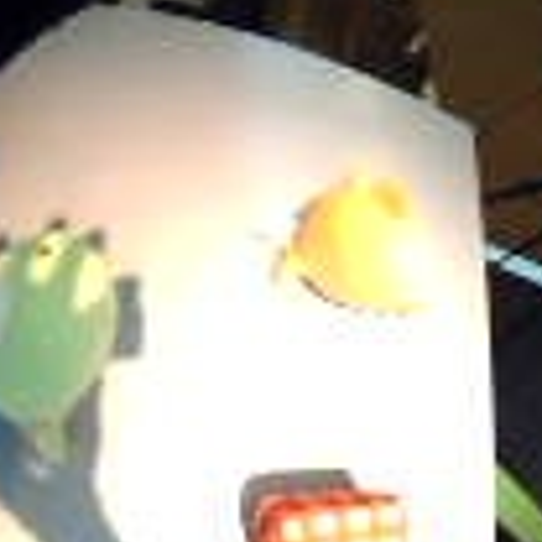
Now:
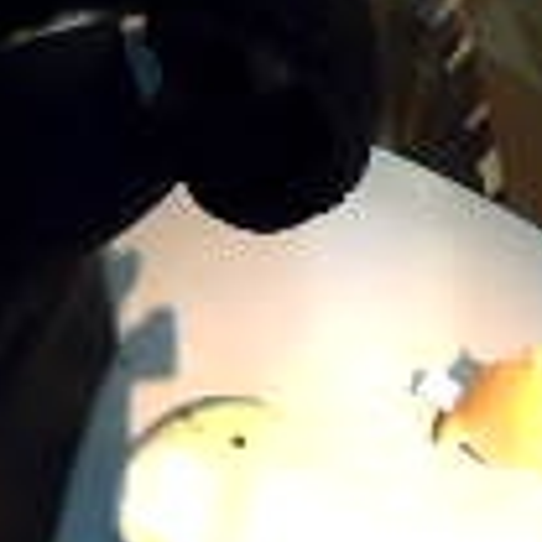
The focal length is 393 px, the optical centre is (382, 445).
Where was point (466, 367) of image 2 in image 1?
[305, 206]
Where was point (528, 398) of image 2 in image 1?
[347, 212]
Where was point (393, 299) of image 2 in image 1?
[236, 152]
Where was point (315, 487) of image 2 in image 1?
[145, 324]
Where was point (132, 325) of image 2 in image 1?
out of view
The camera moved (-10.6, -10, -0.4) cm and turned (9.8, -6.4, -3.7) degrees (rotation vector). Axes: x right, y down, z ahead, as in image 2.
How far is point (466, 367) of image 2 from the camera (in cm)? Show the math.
Match in image 1: (305, 206)
Lens distortion: too large to triangulate
Depth by eye ≈ 42.8 cm
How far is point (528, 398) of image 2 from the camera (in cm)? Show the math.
Match in image 1: (347, 212)
Lens distortion: too large to triangulate
Depth by eye ≈ 32.6 cm
